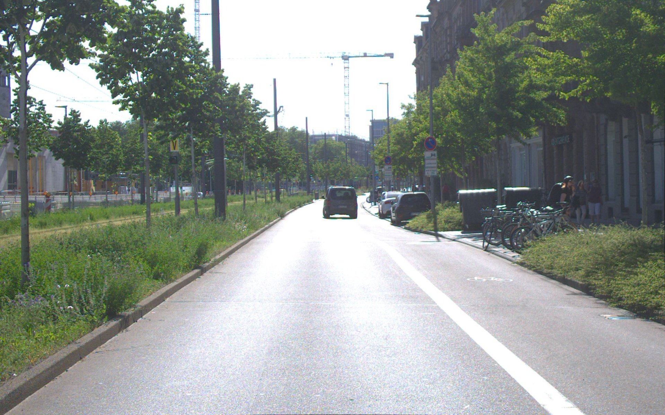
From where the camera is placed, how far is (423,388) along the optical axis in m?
9.43

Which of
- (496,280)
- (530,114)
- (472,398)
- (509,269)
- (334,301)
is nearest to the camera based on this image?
(472,398)

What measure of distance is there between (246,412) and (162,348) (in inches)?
132

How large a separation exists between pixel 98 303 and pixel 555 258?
35.2 ft

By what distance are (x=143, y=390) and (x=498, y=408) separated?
2732 millimetres

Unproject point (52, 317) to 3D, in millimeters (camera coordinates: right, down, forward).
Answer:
(-2976, 1222, 12717)

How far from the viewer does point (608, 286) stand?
17.2 m

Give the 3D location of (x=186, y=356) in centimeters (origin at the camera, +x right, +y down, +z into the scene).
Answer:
(-133, 141, 1105)

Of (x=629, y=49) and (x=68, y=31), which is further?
(x=629, y=49)

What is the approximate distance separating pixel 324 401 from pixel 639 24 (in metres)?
15.9

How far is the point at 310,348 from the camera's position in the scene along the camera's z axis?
463 inches

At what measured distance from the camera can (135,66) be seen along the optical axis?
23.4 m

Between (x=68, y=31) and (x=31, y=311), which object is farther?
(x=68, y=31)

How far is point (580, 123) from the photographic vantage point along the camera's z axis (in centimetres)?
5087

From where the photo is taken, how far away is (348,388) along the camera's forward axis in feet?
30.7

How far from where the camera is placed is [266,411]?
329 inches

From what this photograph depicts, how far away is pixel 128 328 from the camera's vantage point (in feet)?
41.3

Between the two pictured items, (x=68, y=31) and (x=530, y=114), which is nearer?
(x=68, y=31)

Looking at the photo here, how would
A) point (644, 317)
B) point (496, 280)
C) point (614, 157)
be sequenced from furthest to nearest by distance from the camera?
point (614, 157) > point (496, 280) > point (644, 317)

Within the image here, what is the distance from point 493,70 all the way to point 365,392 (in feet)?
116

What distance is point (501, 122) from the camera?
1663 inches

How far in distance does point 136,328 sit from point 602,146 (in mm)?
37988

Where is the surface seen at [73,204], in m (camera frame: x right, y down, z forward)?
(-14.10, 0.09, 65.18)
